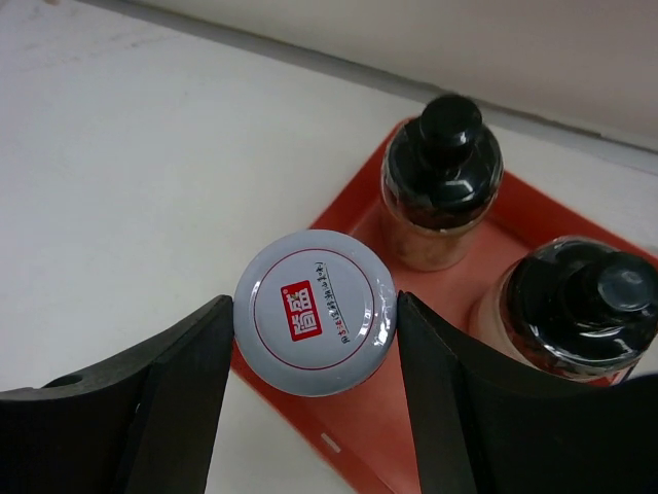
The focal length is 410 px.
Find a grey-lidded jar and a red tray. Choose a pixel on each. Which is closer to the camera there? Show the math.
Grey-lidded jar: at (314, 312), depth ≈ 14.4 cm
Red tray: at (365, 220), depth ≈ 31.0 cm
Compare the depths: 14.4 < 31.0
Closer to the camera: grey-lidded jar
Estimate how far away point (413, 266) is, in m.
0.283
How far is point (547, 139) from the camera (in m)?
0.316
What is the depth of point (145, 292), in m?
0.323
